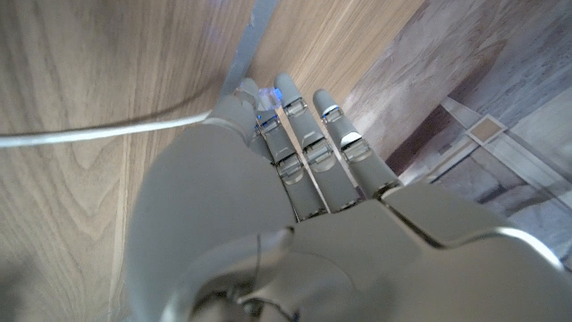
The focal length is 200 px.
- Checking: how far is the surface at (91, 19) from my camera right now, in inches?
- 3.8 in
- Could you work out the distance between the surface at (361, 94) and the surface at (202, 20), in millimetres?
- 307 mm
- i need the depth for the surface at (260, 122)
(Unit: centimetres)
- 13.8 cm
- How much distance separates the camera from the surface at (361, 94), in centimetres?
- 36.1 cm
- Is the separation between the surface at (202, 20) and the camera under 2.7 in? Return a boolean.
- false
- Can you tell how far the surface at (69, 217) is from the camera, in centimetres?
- 18.0 cm
